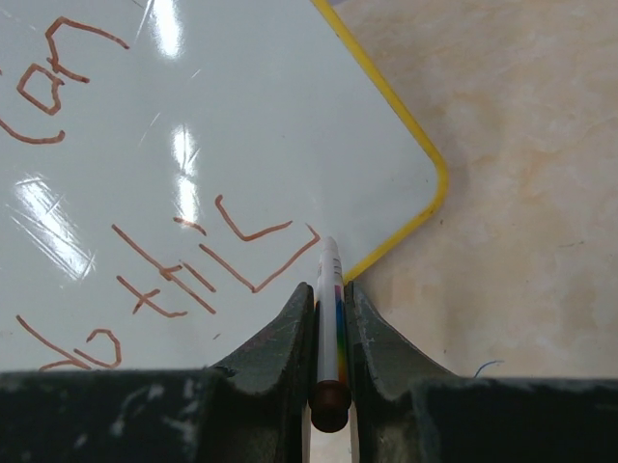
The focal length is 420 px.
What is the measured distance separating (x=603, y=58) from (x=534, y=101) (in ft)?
0.157

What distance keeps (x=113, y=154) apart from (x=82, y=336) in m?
0.115

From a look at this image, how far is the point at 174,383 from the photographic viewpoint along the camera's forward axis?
0.034m

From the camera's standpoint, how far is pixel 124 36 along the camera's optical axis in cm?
21.1

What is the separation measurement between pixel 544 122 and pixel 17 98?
29.7 centimetres

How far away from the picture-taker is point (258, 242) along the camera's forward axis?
248 mm

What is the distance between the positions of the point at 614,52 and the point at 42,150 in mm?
340

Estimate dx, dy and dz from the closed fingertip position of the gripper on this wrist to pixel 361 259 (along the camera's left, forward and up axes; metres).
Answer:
(-0.023, 0.101, 0.004)

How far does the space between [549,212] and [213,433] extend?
0.247 m

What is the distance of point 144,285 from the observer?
10.00 inches

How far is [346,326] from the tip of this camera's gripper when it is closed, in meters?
0.032

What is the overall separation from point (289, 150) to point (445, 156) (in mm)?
117

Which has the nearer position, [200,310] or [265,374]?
[265,374]

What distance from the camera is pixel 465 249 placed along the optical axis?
0.252 m

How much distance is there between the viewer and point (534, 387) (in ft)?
0.105

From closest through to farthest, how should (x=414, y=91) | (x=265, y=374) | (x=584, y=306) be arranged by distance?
(x=265, y=374) < (x=584, y=306) < (x=414, y=91)

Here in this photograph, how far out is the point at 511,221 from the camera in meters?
0.243

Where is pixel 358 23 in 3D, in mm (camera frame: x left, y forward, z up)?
(-46, 382, 192)

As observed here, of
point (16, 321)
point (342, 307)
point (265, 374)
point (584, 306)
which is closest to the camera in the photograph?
point (265, 374)

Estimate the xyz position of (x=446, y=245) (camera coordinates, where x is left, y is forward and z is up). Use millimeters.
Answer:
(-88, 259, -9)

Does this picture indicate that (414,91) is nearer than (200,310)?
No

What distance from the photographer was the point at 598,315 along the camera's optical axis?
20.2cm

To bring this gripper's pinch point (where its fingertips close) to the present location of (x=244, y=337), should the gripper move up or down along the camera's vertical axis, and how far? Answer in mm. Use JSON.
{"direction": "down", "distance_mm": 46}

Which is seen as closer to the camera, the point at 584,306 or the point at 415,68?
the point at 584,306

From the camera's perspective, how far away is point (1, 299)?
0.830 ft

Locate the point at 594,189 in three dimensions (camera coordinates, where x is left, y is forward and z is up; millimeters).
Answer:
(-163, 224, 24)

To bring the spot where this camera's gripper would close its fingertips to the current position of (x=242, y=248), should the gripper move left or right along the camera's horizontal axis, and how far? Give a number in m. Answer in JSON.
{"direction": "left", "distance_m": 0.047}
